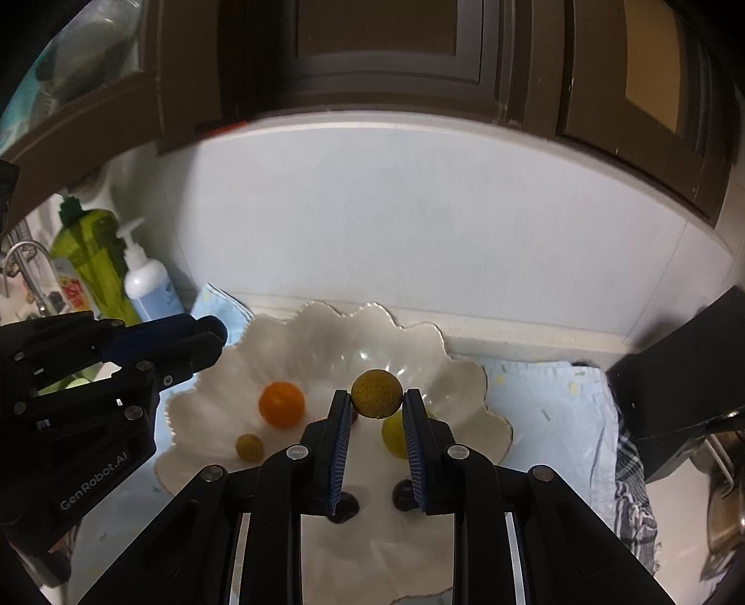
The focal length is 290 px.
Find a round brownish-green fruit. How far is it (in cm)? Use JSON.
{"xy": [376, 389], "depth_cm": 11.7}
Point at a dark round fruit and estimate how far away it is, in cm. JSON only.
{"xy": [348, 507], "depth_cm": 18.6}
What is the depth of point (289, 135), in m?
0.192
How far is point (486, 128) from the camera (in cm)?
19.8
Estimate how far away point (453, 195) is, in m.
0.215
